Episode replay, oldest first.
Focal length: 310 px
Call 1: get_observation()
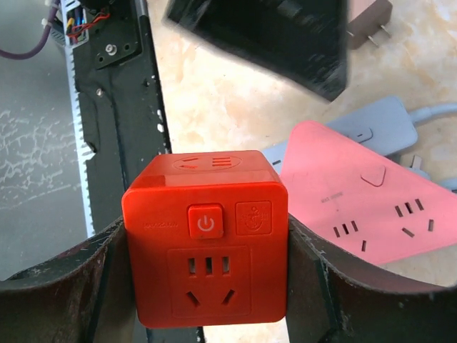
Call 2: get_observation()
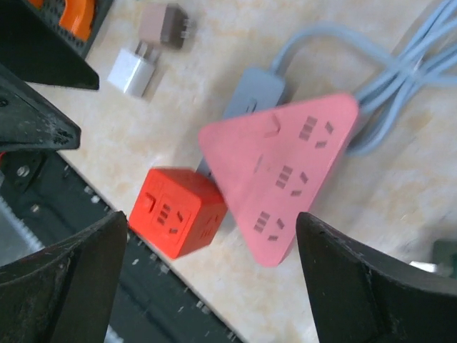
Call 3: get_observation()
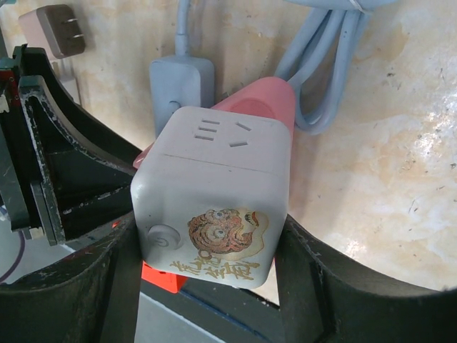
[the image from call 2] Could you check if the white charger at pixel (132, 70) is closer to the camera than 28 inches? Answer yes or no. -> yes
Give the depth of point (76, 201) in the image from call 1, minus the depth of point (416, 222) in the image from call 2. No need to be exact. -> 4 inches
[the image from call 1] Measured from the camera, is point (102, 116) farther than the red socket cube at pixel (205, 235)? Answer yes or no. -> yes
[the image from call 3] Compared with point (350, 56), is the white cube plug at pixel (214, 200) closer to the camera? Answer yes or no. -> yes
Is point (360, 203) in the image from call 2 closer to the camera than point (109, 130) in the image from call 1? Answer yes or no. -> yes
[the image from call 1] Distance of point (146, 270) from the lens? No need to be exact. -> 4 inches
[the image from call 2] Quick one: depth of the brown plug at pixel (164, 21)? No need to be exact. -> 13 inches
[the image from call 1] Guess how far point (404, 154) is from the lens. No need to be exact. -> 10 inches
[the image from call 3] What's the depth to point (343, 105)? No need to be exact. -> 8 inches
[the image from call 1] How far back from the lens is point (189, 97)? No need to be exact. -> 14 inches
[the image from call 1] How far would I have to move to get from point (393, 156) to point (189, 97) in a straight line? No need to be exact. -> 8 inches
